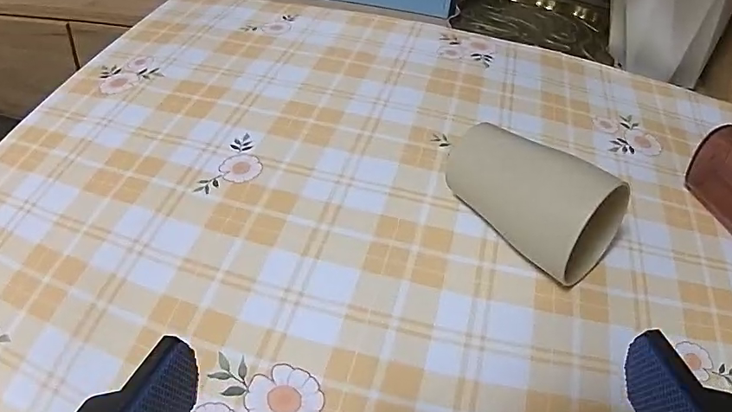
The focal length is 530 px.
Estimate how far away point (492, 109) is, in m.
0.46
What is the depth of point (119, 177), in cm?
34.5
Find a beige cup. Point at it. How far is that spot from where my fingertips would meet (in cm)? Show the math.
Where the fingertips would meet: at (407, 322), depth: about 13.1 cm
Beige cup: at (558, 208), depth: about 28.7 cm
Ahead = object depth - fingertip depth = 28.7 - 13.1 = 15.6 cm
Right of the fingertips: about 8.3 cm
Down from the fingertips: about -2.1 cm
Straight-line distance = sqrt(ahead^2 + right^2 + down^2) = sqrt(15.6^2 + 8.3^2 + (-2.1)^2) = 17.8 cm
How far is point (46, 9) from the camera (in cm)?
63.2
